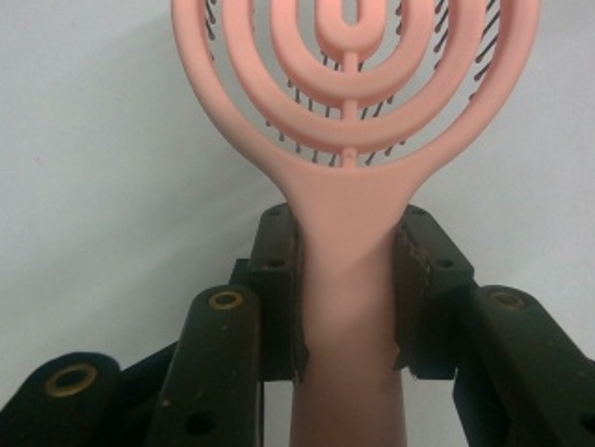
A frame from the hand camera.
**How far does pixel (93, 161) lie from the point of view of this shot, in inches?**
That's 7.3 in.

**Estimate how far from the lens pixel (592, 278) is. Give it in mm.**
158 mm.

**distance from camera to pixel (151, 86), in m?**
Roughly 0.194 m.

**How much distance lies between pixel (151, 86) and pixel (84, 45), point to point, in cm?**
Close to 4.4 cm.

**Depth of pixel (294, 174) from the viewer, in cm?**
It's roughly 7.5 cm from the lens.

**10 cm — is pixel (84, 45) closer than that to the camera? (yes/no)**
No.

